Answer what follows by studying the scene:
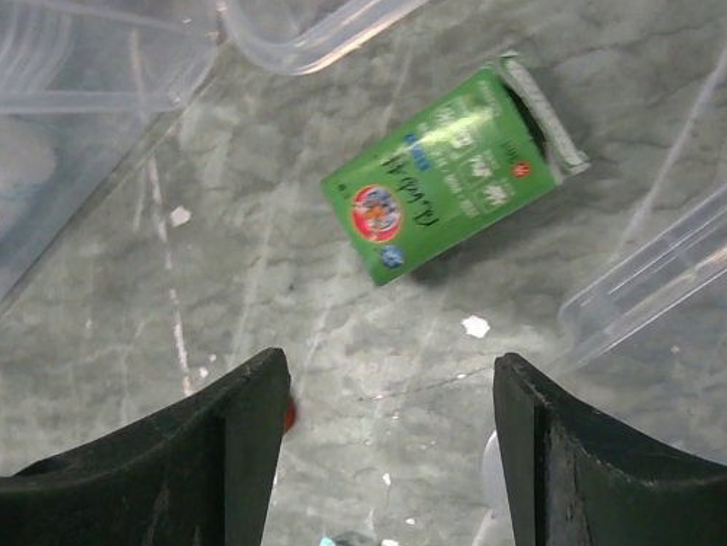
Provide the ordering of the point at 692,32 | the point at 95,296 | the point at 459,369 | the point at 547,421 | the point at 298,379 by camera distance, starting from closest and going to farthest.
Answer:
the point at 547,421, the point at 692,32, the point at 459,369, the point at 298,379, the point at 95,296

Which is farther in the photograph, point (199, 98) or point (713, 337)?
point (199, 98)

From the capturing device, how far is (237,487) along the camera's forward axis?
0.105 m

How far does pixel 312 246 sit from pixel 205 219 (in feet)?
0.141

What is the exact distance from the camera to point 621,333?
151 millimetres

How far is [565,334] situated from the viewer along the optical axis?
15.8 centimetres

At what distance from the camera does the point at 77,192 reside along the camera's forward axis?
8.97 inches

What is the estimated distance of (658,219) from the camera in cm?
14.0

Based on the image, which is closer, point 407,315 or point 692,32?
point 692,32

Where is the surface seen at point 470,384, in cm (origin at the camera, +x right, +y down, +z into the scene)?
(3.4, 3.5, 17.5)

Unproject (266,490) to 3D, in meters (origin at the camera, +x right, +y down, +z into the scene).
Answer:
(-0.022, 0.048, 0.128)

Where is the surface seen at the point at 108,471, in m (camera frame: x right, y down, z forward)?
(-0.031, 0.024, 0.072)

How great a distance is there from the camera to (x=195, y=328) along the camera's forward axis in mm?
220

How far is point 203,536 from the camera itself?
89mm

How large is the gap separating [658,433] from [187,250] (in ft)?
0.545

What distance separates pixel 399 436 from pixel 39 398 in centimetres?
18.1

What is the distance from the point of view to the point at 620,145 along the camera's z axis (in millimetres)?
140

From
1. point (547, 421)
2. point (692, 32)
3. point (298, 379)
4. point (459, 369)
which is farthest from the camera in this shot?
point (298, 379)

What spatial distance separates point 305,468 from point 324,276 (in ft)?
0.251

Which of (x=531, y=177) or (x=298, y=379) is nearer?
(x=531, y=177)

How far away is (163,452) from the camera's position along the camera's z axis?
82mm

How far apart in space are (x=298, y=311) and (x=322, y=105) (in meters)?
0.068

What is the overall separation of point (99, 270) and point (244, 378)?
14.1 cm
